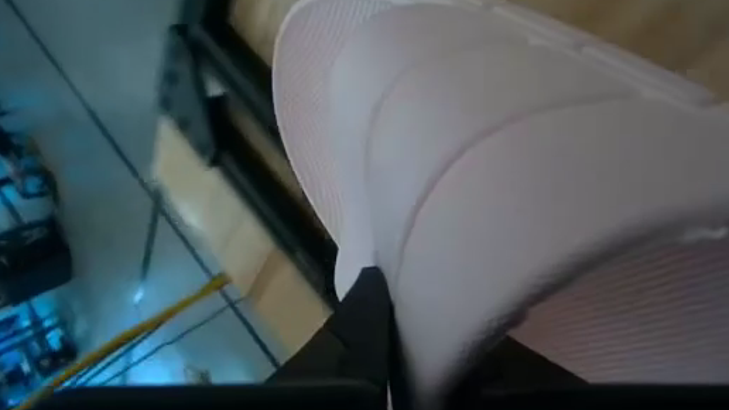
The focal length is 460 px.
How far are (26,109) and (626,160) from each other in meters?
3.994

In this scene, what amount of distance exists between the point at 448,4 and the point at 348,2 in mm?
30

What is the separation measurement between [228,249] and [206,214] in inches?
1.19

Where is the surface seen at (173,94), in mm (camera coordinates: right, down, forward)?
(-112, -65, 264)

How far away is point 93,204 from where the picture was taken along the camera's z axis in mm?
2973

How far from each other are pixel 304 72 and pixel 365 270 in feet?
0.227

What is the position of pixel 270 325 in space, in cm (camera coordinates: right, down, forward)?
(-7.2, 9.2, 34.5)

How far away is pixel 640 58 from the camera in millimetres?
133

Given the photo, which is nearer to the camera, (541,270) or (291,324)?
(541,270)

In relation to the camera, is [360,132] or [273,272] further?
[273,272]

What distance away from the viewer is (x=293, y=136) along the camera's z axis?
0.154 meters

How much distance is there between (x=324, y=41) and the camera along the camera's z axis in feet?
0.439

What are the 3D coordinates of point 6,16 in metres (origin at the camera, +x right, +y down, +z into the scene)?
(-2.179, -1.147, 2.708)

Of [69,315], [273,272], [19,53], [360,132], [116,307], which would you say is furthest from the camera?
[69,315]

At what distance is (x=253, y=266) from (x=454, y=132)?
0.266 meters

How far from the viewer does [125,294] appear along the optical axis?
127.91 inches

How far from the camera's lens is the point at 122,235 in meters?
2.855

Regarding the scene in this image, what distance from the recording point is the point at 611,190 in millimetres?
63

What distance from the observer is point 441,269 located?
2.95 inches

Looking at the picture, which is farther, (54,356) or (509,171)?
(54,356)

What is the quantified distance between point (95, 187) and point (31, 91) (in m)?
0.794

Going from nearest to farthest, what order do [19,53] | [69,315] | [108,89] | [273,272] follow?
[273,272], [108,89], [19,53], [69,315]

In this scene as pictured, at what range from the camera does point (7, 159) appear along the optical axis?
11.622 feet
